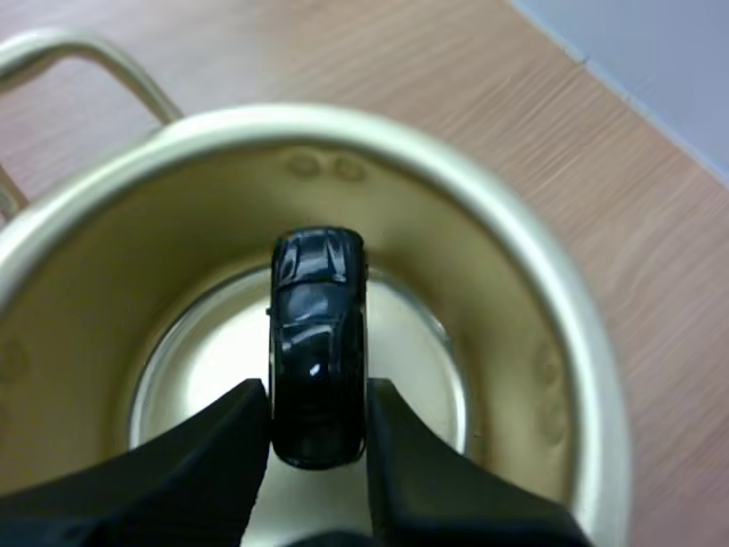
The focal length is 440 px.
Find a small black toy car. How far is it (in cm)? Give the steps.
Pixel: (317, 373)
Edge pixels: (317, 228), (317, 468)
Size in the image = 468 - 228 = 240 px
Real size ≈ 6.1 cm
Distance from the camera = focal length * real size / size in the image = 440 * 6.1 / 240 = 11.2 cm
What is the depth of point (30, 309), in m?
0.113
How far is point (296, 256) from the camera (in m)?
0.113
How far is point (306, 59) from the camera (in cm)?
23.7
